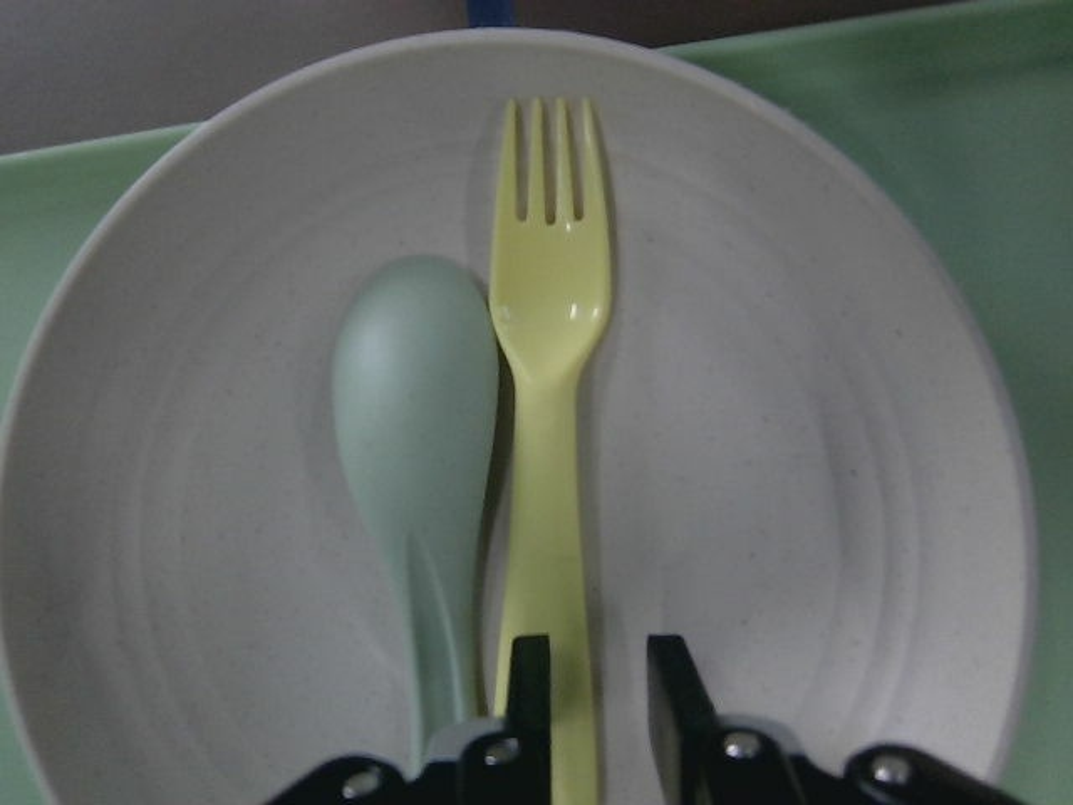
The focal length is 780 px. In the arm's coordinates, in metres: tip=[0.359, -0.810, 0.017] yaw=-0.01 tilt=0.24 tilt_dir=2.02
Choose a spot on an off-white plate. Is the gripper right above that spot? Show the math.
Off-white plate: at (803, 505)
Where the gripper would land: (598, 679)
Gap right in the image ≈ 0.045 m
Gap up in the image ≈ 0.035 m
Image right, in the arm's axes = (cos(yaw), sin(yaw)) = (cos(-0.01), sin(-0.01)) = (1.000, -0.010)
Image up, in the arm's axes = (-sin(yaw), cos(yaw)) = (0.010, 1.000)
Move = gap right * image right + gap up * image up = 0.045 * (1.000, -0.010) + 0.035 * (0.010, 1.000) = (0.045, 0.035) m
Goal = tip + move = (0.359, -0.810) + (0.045, 0.035) = (0.404, -0.775) m
Distance to move = sqrt(0.045^2 + 0.035^2) = 0.057 m
Lined up (within 0.02 m)? 0.057 >= 0.02, so no
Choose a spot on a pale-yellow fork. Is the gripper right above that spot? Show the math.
Pale-yellow fork: at (550, 420)
Where the gripper would land: (598, 679)
Gap right in the image ≈ -0.008 m
Gap up in the image ≈ 0.055 m
Image right, in the arm's axes = (cos(yaw), sin(yaw)) = (cos(-0.01), sin(-0.01)) = (1.000, -0.010)
Image up, in the arm's axes = (-sin(yaw), cos(yaw)) = (0.010, 1.000)
Move = gap right * image right + gap up * image up = -0.008 * (1.000, -0.010) + 0.055 * (0.010, 1.000) = (-0.007, 0.055) m
Goal = tip + move = (0.359, -0.810) + (-0.007, 0.055) = (0.352, -0.755) m
Distance to move = sqrt((-0.007)^2 + 0.055^2) = 0.055 m
Lined up (within 0.02 m)? 0.055 >= 0.02, so no
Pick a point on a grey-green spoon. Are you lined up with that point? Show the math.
Grey-green spoon: at (416, 403)
Where the gripper would land: (598, 679)
Gap right in the image ≈ -0.035 m
Gap up in the image ≈ 0.059 m
Image right, in the arm's axes = (cos(yaw), sin(yaw)) = (cos(-0.01), sin(-0.01)) = (1.000, -0.010)
Image up, in the arm's axes = (-sin(yaw), cos(yaw)) = (0.010, 1.000)
Move = gap right * image right + gap up * image up = -0.035 * (1.000, -0.010) + 0.059 * (0.010, 1.000) = (-0.034, 0.059) m
Goal = tip + move = (0.359, -0.810) + (-0.034, 0.059) = (0.325, -0.751) m
Distance to move = sqrt((-0.034)^2 + 0.059^2) = 0.068 m
Lined up (within 0.02 m)? 0.068 >= 0.02, so no
